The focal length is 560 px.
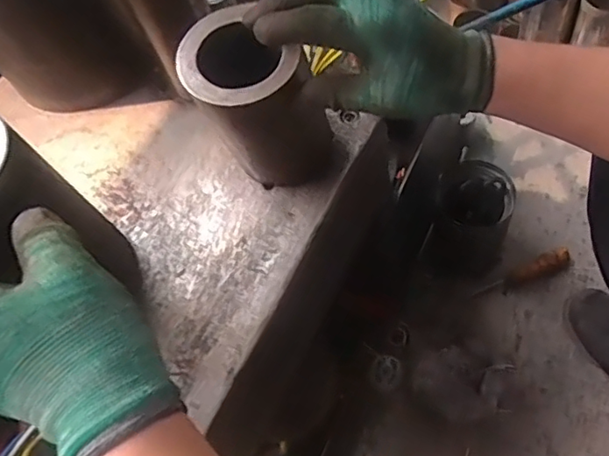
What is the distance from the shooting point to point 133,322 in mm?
311

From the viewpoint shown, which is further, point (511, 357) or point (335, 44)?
point (511, 357)

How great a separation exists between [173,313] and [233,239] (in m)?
0.074

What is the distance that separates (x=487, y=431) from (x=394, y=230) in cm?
32.4

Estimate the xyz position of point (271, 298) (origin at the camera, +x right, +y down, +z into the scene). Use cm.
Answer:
(-2.2, 5.5, 47.1)

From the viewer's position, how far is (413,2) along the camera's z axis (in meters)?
0.365

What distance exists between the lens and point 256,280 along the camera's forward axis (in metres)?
0.478

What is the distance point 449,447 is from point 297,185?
0.495m

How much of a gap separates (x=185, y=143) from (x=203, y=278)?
0.149 meters

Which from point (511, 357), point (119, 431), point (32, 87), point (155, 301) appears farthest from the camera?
point (511, 357)

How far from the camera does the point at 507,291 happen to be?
2.892 ft

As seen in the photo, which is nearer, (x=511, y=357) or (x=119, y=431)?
(x=119, y=431)

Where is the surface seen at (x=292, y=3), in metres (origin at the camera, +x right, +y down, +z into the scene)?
(-0.007, -0.152, 0.376)

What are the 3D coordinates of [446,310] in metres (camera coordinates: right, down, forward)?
(0.232, 0.133, 0.886)

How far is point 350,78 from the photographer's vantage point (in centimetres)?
38.4

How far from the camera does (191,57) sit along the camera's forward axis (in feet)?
1.364

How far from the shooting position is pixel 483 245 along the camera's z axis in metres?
0.879

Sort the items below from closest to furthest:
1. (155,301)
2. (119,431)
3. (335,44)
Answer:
1. (119,431)
2. (335,44)
3. (155,301)

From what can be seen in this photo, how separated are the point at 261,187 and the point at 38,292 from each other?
0.242m

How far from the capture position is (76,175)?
559 mm

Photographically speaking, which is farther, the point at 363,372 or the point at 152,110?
the point at 363,372

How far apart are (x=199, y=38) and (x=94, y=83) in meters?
0.191

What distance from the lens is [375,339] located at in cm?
85.7
